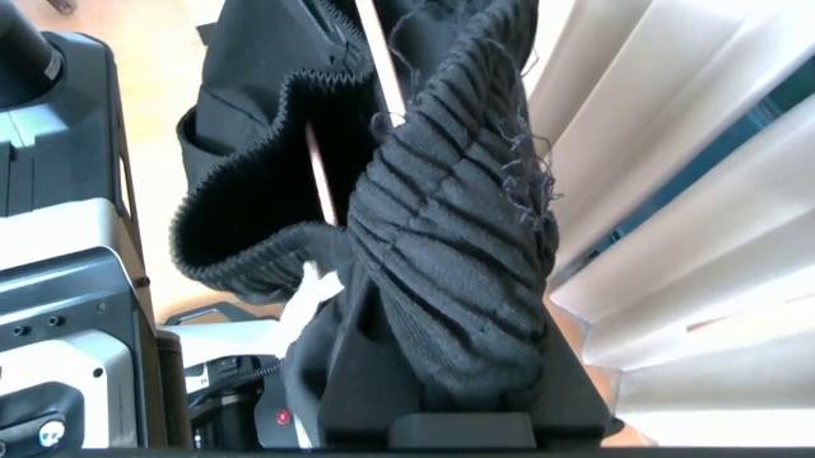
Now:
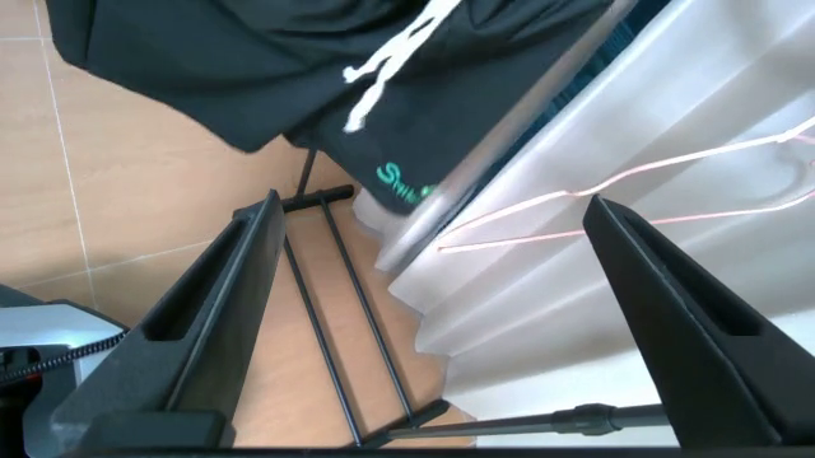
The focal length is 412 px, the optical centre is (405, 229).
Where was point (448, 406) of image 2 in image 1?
[623, 425]
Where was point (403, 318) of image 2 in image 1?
[563, 328]
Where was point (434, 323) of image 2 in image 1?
[602, 336]
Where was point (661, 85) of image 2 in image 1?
out of view
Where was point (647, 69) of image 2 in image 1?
out of view
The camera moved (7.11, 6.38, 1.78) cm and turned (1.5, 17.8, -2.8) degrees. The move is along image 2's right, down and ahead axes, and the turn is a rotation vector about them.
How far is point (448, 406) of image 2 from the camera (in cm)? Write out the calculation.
Match in image 1: (623, 425)
Lens distortion: small
Corrected for the turn = (623, 425) rotated by (-1.5, -17.8, 2.8) degrees = (471, 425)
Parallax in x = 471 - 448 = 23 px
Pixels from centre = 471 - 405 = 66 px
Depth = (focal length * move right - pixels from centre * move ahead) / parallax = (412 * 7.11 - 66 * 1.78) / 23 = (2929.32 - 117.48) / 23 = 2811.84 / 23 = 122.3 cm
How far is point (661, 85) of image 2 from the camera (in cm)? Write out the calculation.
Match in image 1: out of view, so can't triangulate
Estimated depth ≈ 49.0 cm
